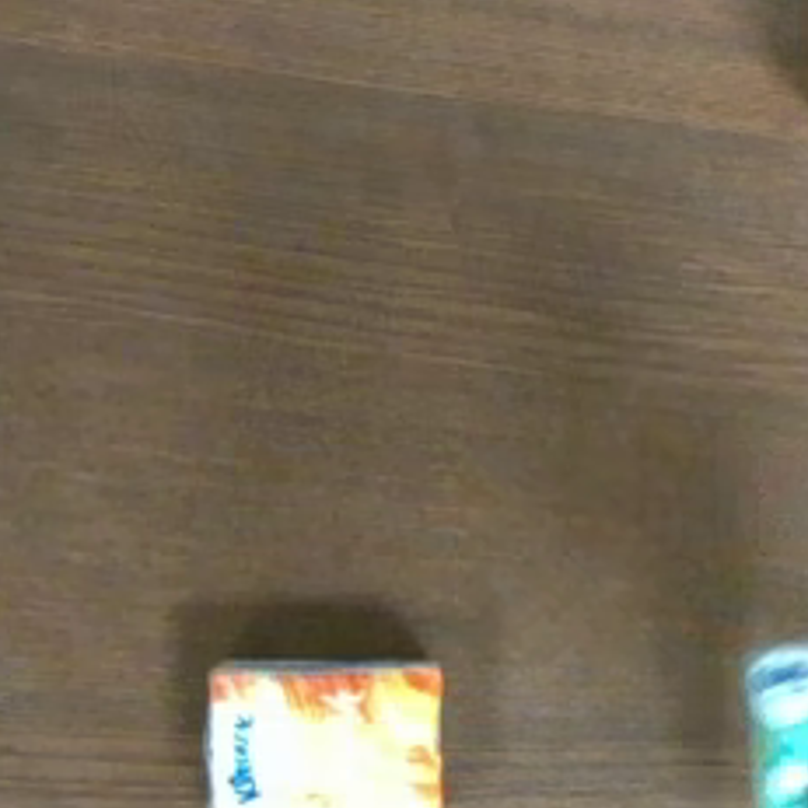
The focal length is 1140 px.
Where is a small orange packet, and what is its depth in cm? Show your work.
Position in the image: (323, 750)
Edge pixels: (208, 750), (438, 750)
Span in the image = 438 - 208 = 230 px
Actual span ≈ 7.3 cm
Distance from the camera = focal length · actual span / span in the image = 1140 · 7.3 / 230 = 36.2 cm
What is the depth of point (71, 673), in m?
0.385
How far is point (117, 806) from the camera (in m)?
0.378
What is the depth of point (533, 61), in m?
0.447
